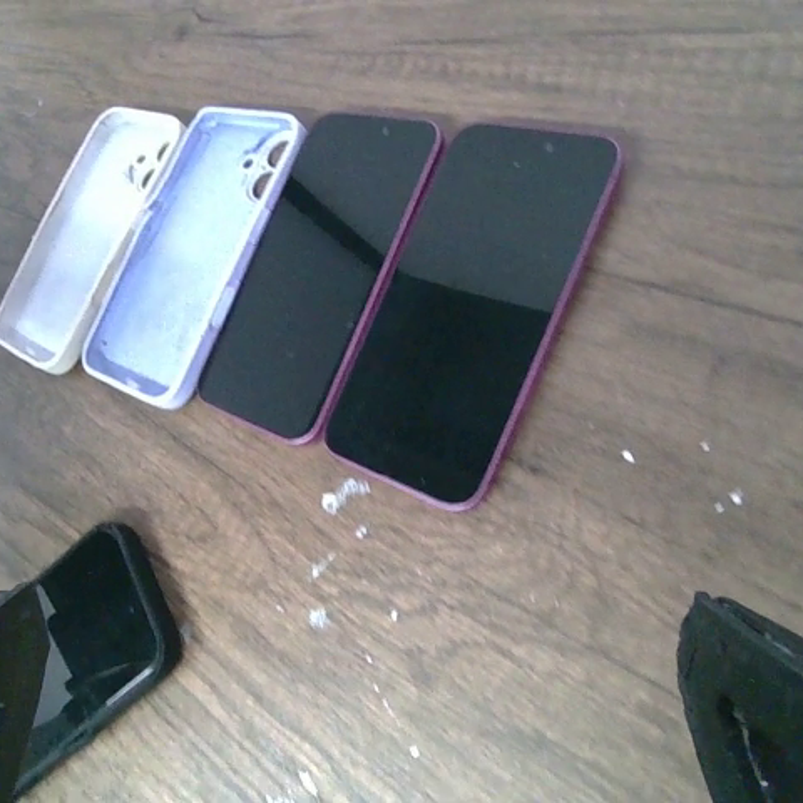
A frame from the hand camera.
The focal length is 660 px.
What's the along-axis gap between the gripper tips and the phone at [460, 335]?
15.8 cm
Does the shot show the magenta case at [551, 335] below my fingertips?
no
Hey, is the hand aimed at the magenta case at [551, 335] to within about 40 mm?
no
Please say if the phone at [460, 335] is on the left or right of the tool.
right
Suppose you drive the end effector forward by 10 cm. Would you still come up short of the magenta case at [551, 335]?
yes
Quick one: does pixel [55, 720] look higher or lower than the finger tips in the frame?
lower
